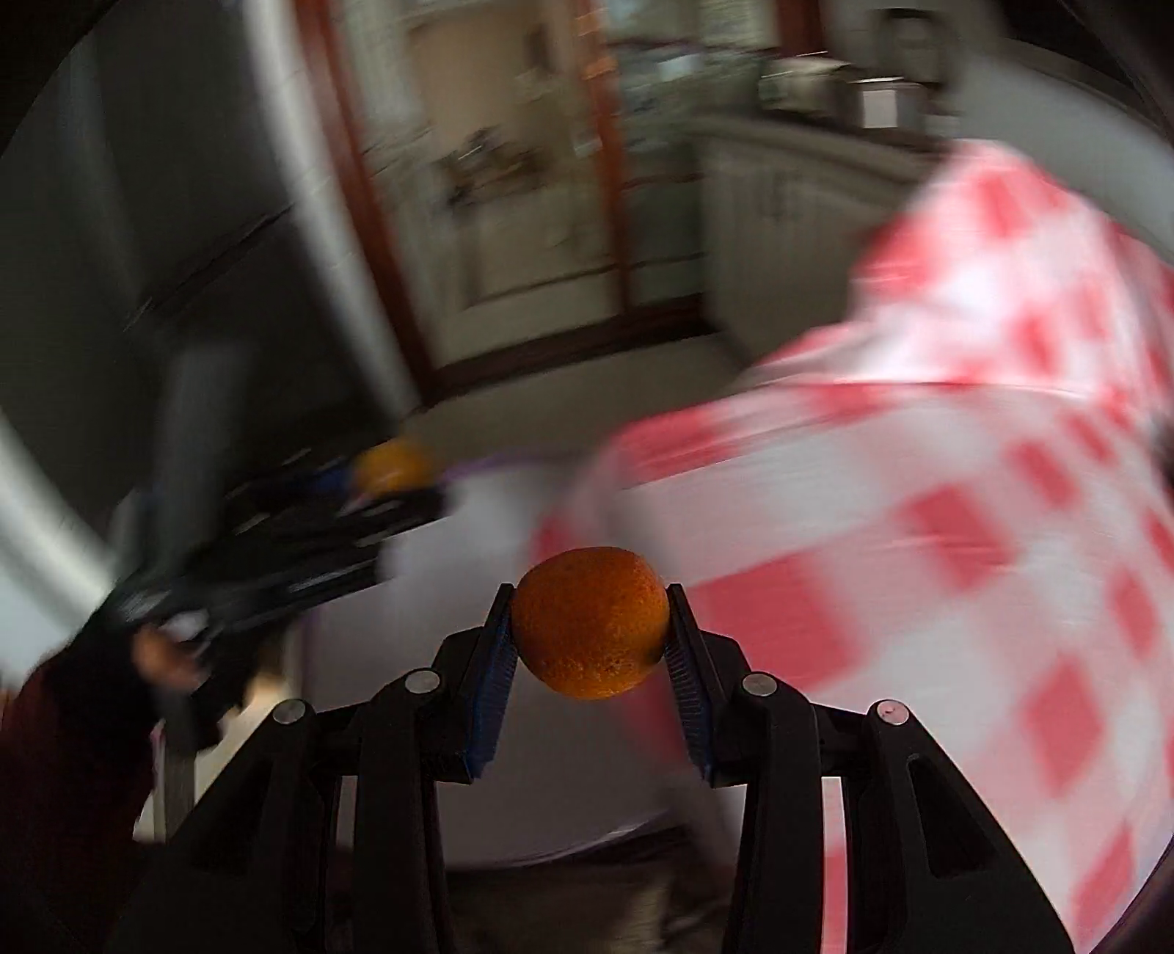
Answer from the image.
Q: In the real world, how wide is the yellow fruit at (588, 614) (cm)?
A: 3.7
